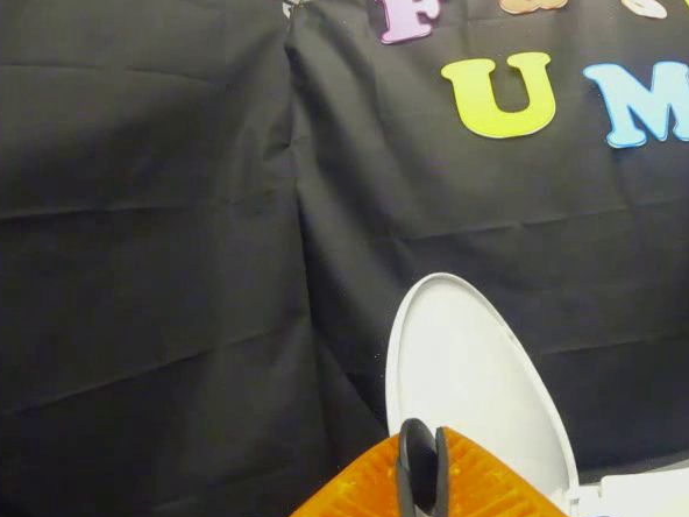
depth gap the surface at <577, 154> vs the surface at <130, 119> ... 14.3 cm.
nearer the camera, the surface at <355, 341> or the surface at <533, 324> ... The surface at <533, 324>.
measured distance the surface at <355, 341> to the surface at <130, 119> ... 87.3 cm.
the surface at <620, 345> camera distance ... 78.8 cm.
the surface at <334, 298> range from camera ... 106.4 cm.
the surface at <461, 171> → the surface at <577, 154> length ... 31.4 cm.
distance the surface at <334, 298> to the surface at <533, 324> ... 54.8 cm.
